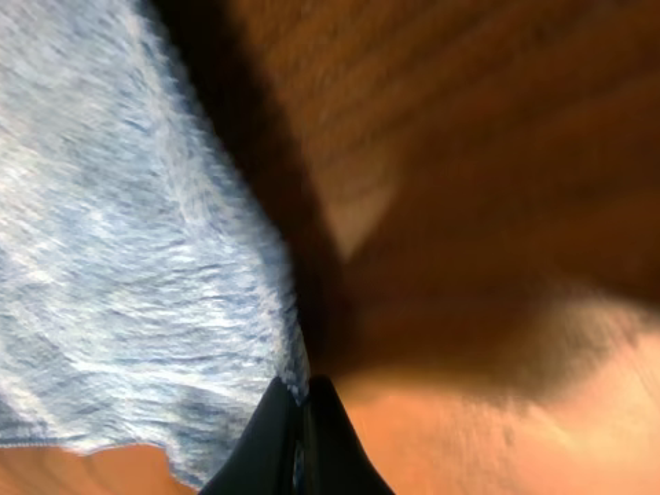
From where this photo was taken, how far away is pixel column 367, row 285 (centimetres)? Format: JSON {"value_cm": 8.4}
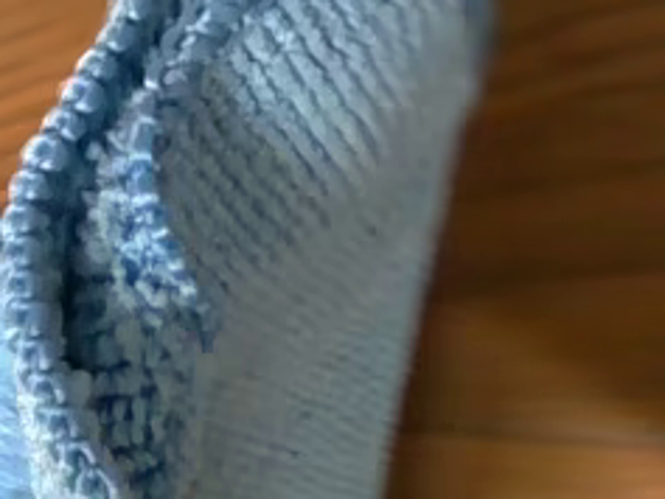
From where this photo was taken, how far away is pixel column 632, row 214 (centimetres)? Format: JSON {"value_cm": 14.3}
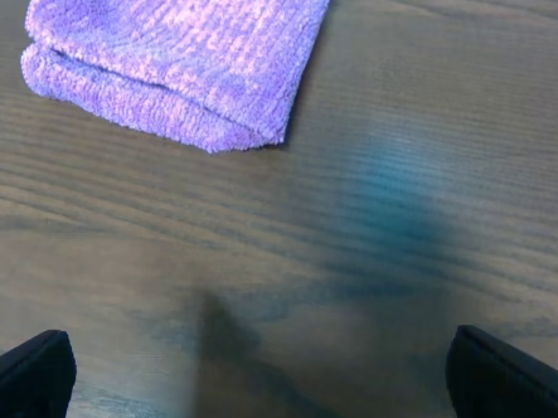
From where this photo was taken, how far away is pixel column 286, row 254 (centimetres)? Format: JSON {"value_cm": 19.0}
